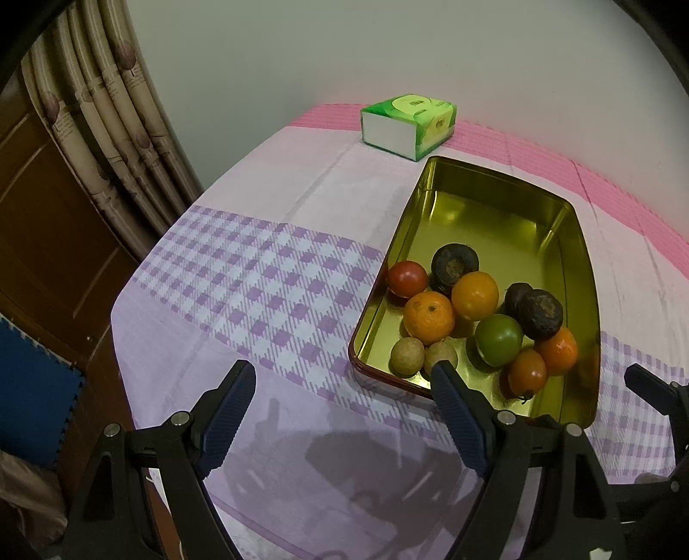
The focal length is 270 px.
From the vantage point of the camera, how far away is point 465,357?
0.180 m

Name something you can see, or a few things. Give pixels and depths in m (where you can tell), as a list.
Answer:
- green-and-white rectangular tissue pack [408,125]: 0.288 m
- cloth tablecloth [267,275]: 0.241 m
- beige patterned curtain [108,125]

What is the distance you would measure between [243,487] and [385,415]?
11.7cm

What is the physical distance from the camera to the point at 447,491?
0.431 ft

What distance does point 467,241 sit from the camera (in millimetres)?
239

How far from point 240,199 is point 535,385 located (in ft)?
1.209

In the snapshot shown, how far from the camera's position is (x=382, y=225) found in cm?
26.0

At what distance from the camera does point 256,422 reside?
0.560 ft

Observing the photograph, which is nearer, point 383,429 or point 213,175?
point 383,429

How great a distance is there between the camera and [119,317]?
233 millimetres

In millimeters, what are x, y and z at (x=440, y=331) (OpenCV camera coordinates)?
(66, 26, 171)

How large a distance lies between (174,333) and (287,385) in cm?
12.9

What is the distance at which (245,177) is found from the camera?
344mm

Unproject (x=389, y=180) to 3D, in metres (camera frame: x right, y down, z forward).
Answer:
(0.057, -0.138, 0.303)

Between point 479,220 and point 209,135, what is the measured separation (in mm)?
898

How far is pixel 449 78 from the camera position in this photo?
13.68 inches

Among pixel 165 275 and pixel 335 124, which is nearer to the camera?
pixel 165 275

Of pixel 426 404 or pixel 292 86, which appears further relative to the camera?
pixel 292 86
